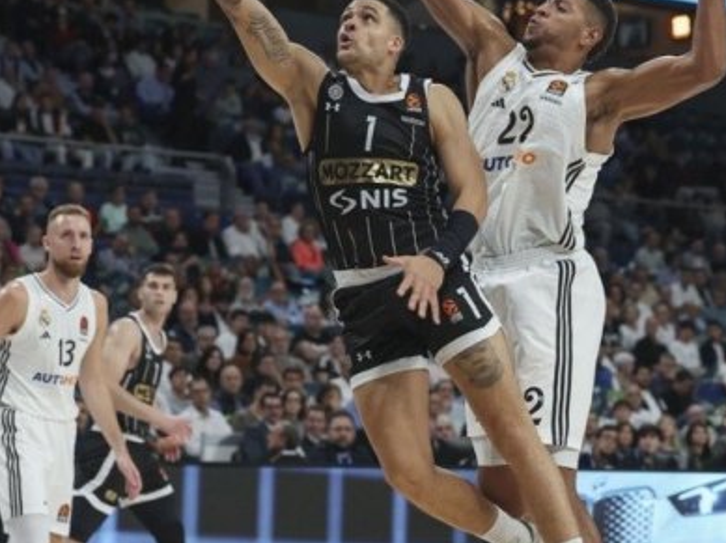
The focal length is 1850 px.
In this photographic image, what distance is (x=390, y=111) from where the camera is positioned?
6.10 metres

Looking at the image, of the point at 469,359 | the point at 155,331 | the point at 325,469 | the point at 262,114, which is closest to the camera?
the point at 469,359

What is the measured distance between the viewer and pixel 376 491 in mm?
12769

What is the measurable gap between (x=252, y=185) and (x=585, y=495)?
758cm

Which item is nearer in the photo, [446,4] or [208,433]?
[446,4]

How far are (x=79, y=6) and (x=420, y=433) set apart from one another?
50.3 ft

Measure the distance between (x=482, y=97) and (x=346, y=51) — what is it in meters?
0.71

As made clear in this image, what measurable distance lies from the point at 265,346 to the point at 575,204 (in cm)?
893

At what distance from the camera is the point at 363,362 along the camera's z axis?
6.02 m

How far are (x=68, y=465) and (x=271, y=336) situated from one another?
6.77m

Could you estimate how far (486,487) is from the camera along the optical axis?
636 cm

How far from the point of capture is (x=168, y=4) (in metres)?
24.7

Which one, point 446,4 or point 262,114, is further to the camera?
point 262,114

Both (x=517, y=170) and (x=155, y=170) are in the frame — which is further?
(x=155, y=170)

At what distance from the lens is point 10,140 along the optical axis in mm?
17791

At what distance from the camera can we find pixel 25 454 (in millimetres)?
8268

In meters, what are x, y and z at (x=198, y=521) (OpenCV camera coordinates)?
(-1.06, 1.61, 12.11)

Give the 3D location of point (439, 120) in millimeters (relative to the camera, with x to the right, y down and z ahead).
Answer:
(251, -498, 6090)

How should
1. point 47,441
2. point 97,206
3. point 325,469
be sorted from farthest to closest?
point 97,206
point 325,469
point 47,441

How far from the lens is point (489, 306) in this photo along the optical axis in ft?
19.9

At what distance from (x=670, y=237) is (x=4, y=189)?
27.3ft

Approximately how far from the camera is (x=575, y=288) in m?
6.37

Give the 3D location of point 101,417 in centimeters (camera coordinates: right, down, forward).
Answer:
(-122, 68, 877)
